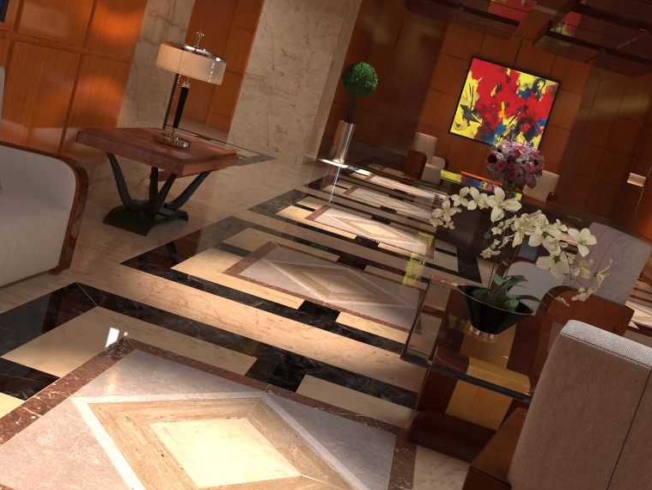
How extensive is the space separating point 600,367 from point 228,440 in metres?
1.58

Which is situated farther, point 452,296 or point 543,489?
point 452,296

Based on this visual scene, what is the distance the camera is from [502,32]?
14.3 meters

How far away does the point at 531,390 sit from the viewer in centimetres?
264

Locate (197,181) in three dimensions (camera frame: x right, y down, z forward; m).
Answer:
(-0.97, -0.48, 5.81)

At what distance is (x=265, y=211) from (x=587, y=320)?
12.1ft

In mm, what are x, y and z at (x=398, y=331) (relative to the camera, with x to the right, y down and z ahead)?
(445, 529, 4679)

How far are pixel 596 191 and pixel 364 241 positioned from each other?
503 inches

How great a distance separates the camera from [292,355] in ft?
12.4

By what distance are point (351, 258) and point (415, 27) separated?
13.4 metres

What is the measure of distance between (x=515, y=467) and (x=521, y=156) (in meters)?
7.17

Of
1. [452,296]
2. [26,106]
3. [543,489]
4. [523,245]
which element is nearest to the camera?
[543,489]

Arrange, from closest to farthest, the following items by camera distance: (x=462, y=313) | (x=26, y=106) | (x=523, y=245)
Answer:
(x=462, y=313), (x=26, y=106), (x=523, y=245)

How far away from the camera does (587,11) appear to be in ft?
33.7

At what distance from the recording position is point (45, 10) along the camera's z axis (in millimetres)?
4377

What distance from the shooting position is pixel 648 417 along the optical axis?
1517 mm

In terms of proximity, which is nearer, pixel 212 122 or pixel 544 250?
pixel 544 250

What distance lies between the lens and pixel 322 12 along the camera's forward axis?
11991mm

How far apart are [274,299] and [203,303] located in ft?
1.84

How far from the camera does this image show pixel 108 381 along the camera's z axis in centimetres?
295

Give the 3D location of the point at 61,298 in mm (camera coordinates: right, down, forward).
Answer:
(-1232, 248, 3644)

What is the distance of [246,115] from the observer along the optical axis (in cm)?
1244

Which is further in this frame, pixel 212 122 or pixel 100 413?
pixel 212 122
